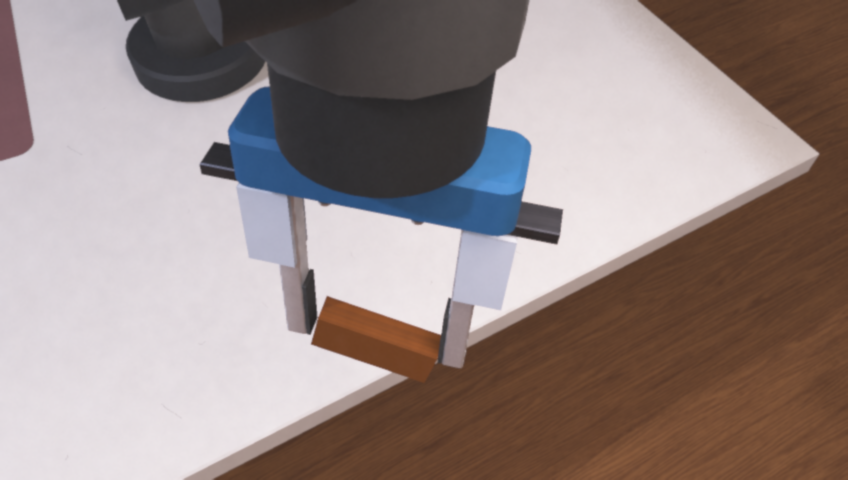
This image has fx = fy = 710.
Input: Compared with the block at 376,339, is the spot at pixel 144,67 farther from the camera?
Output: Yes.
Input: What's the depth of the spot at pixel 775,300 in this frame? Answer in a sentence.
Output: I'd estimate 52.0in.
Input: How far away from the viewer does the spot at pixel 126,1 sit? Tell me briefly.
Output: Close to 25.0in.
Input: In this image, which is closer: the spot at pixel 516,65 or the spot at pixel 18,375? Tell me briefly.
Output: The spot at pixel 18,375.
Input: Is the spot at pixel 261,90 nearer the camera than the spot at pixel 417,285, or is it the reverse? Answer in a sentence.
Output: It's the spot at pixel 261,90.
